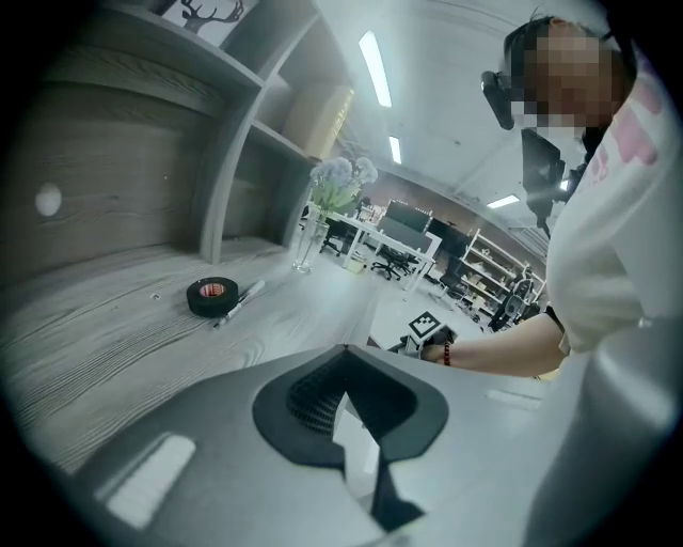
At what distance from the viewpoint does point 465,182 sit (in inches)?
117.95

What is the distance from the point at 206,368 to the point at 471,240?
5063 millimetres

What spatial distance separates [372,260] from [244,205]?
3124mm

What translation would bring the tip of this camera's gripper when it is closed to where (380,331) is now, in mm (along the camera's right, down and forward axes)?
(365, 581, 1430)

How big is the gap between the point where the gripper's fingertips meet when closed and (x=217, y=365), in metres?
0.155

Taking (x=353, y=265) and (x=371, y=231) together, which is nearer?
(x=371, y=231)

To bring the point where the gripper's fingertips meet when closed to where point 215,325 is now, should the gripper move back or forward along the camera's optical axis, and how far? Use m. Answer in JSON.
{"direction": "forward", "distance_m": 0.058}

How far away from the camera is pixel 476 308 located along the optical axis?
12.157 feet

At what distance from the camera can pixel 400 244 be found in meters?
2.151

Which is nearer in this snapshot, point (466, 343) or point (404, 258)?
point (466, 343)

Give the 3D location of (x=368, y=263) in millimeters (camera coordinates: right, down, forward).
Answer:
(513, -110, 3238)

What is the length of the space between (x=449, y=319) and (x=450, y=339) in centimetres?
296.0

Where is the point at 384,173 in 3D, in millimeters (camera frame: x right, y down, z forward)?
(1218, -2810, 4286)

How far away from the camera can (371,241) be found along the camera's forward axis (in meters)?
3.885

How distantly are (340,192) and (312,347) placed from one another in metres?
0.341

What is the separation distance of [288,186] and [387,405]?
538 mm

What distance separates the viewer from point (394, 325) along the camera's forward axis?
1.732 meters

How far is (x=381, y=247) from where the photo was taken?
3571 mm

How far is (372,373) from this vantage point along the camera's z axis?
0.078m

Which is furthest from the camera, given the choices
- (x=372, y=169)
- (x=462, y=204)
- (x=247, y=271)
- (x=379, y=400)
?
(x=462, y=204)

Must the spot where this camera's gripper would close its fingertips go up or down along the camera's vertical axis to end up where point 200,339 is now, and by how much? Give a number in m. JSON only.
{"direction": "down", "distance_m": 0.030}

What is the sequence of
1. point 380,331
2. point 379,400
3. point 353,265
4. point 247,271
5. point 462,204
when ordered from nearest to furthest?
point 379,400 < point 247,271 < point 380,331 < point 353,265 < point 462,204

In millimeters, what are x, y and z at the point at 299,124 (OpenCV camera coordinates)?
(-121, -398, 349)

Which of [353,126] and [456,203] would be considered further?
[456,203]

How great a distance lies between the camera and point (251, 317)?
214 mm

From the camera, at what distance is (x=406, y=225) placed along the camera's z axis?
2.173 metres

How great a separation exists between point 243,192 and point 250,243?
0.474 feet
